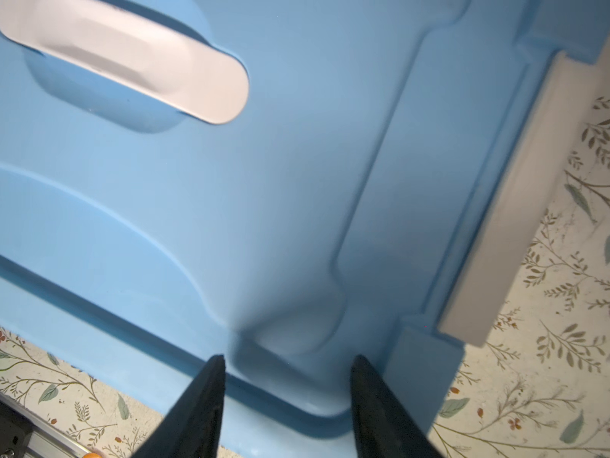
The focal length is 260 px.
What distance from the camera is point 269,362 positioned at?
0.10 m

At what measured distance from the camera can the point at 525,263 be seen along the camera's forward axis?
0.27 m

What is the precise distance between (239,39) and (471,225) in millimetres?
104

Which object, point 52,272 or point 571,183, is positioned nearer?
point 52,272

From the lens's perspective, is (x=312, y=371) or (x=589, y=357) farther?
(x=589, y=357)

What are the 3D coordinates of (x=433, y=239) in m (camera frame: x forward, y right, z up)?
(0.093, 0.044, -0.003)

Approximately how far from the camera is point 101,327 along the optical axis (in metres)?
0.10

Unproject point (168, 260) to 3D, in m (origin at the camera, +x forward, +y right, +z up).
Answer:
(0.098, -0.054, -0.012)

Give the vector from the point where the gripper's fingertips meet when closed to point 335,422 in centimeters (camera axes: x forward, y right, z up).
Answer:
(0.1, 1.8, -1.8)

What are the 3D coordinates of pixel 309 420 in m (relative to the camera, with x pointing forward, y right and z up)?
(0.096, 0.001, -0.066)

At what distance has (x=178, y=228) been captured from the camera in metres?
0.10

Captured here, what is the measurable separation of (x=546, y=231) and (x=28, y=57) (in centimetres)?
39.0

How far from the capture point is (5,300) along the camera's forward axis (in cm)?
9.8

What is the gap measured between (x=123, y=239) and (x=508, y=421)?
0.37 meters

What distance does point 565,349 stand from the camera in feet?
0.88

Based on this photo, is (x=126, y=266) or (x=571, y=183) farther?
(x=571, y=183)

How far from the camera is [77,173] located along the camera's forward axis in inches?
3.89

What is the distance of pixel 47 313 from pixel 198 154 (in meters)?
0.09

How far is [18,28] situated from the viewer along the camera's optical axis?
97 millimetres

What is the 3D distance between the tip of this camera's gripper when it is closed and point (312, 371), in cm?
1.0

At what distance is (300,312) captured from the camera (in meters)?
0.10

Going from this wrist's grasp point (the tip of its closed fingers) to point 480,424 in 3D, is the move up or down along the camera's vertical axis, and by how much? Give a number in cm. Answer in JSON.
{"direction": "down", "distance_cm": 13.6}

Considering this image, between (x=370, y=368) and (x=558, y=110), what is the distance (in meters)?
0.10

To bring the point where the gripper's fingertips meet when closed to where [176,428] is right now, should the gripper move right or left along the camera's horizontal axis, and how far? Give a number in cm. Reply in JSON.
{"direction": "left", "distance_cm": 2.4}

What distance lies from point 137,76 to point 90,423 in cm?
39.9
